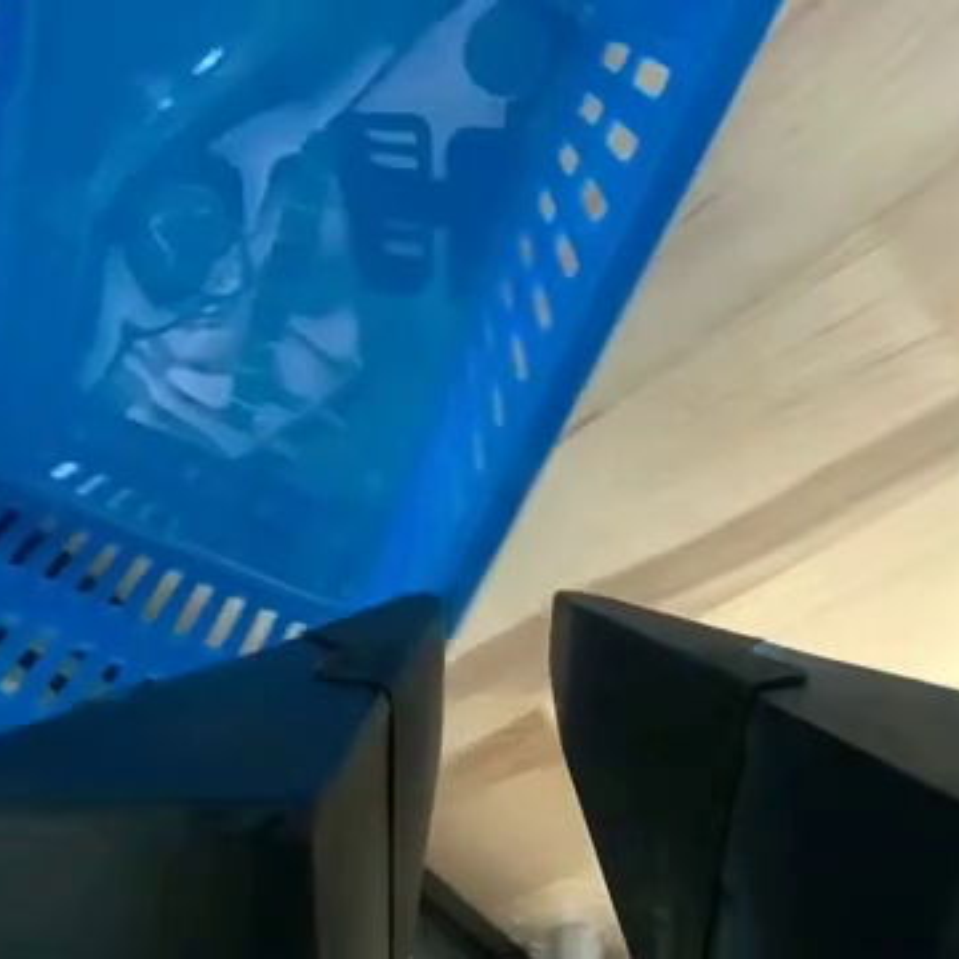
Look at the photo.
Input: Measure the sideways offset of the blue basket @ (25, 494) from the jaws. Roughly is fine.
Output: 9 centimetres left.
Input: Along the gripper's pointing direction, would the blue basket lie beyond a 3 centimetres advance?
Output: Yes.
